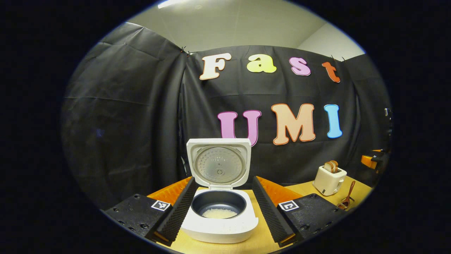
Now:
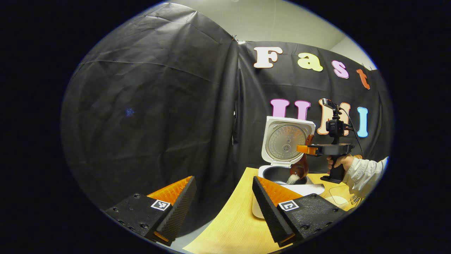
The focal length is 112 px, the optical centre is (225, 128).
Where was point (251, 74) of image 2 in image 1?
[197, 88]
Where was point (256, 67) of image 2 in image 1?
[201, 79]
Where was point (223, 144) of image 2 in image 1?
[169, 166]
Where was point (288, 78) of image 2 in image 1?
[235, 87]
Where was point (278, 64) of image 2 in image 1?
[225, 72]
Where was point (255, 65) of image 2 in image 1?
[201, 77]
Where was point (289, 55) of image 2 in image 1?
[238, 60]
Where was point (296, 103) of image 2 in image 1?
[244, 113]
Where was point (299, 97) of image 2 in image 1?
[248, 106]
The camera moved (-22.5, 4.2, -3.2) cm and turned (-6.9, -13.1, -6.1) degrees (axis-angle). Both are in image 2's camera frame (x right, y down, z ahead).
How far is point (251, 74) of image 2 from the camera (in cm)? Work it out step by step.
In image 1: (197, 88)
Lens distortion: too large to triangulate
Depth: about 85.2 cm
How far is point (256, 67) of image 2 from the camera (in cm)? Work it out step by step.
In image 1: (201, 79)
Lens distortion: too large to triangulate
Depth: about 84.3 cm
